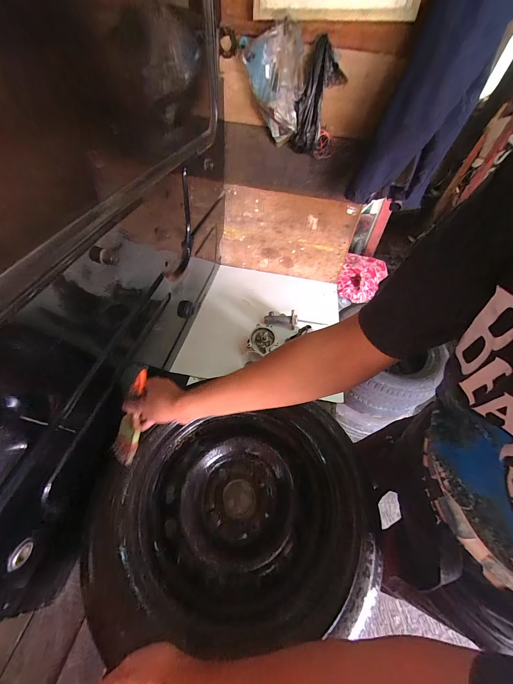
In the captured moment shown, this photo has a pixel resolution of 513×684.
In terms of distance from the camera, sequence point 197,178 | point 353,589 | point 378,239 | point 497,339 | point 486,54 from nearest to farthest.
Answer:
point 497,339 → point 353,589 → point 486,54 → point 197,178 → point 378,239

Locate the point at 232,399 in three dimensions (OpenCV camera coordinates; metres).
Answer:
(-0.038, 0.093, 0.422)

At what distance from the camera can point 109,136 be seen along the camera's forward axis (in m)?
1.041

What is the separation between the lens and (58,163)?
44.26 inches

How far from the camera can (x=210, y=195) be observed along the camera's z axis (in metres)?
1.013

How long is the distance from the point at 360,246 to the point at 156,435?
7.786ft

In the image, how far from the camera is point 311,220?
3.363ft

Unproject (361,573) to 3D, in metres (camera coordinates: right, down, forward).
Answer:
(0.168, 0.371, 0.421)

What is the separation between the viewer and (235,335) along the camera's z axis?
1.022m

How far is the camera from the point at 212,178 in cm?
94.9

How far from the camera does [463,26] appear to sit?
535 mm

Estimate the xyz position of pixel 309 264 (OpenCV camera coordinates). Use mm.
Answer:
(238, -346, 1169)

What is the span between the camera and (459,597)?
0.371m

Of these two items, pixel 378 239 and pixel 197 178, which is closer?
pixel 197 178

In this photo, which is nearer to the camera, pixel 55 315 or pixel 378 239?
pixel 55 315

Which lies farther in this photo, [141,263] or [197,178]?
[141,263]

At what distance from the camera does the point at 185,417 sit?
437mm

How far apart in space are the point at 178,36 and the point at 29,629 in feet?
4.139

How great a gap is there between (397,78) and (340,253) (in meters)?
0.523

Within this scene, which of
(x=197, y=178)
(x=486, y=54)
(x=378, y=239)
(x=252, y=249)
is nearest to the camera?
(x=486, y=54)

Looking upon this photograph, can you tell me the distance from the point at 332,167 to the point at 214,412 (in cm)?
89.9

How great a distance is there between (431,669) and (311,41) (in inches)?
43.57

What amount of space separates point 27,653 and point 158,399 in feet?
1.609
